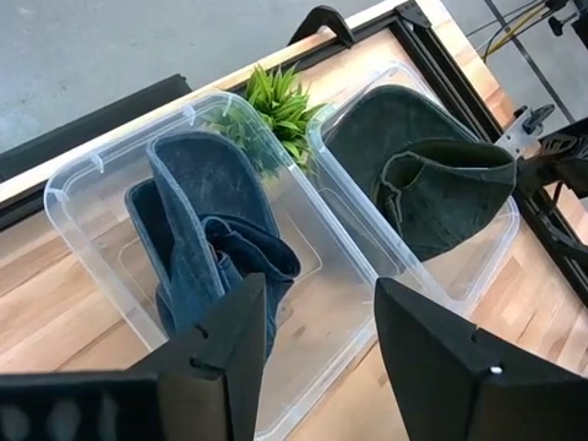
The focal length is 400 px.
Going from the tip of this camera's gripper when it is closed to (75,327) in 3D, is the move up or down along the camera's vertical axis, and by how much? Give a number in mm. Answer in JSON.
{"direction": "down", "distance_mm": 84}

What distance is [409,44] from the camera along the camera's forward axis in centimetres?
69.6

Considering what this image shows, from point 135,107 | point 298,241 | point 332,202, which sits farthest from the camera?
point 135,107

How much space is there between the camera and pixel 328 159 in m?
0.38

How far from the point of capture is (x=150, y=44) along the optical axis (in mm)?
1399

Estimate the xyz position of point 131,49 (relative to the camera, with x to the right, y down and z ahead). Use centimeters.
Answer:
(-56.2, -59.2, 136.6)

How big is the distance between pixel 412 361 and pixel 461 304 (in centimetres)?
35.4

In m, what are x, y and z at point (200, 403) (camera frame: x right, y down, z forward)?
(-0.012, 0.023, 0.049)

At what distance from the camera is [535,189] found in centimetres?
71.0

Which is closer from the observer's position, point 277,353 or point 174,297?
point 174,297

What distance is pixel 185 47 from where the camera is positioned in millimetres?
1457

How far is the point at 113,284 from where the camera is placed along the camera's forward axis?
11.34 inches

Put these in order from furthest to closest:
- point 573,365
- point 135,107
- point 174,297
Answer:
point 135,107 → point 573,365 → point 174,297

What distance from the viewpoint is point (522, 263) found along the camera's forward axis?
0.69m

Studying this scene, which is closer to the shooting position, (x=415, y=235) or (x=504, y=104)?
(x=415, y=235)

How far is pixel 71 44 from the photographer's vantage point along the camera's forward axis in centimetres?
128.2

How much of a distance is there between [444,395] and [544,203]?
79.6cm

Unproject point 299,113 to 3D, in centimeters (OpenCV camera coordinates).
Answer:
(0.5, -10.0, 36.9)

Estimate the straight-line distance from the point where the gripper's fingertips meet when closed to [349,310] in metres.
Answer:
0.42

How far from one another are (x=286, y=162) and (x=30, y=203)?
0.25 meters

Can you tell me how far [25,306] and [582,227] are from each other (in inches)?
36.54

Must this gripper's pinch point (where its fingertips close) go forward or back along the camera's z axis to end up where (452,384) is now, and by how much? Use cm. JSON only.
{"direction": "back", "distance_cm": 4.3}

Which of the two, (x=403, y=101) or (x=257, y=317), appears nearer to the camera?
(x=257, y=317)

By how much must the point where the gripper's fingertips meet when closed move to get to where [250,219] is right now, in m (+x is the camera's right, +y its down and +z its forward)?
(-0.051, -0.021, 0.274)

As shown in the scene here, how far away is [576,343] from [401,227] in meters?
0.46

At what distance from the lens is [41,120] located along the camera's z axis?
118.6 cm

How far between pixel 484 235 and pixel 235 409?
514 mm
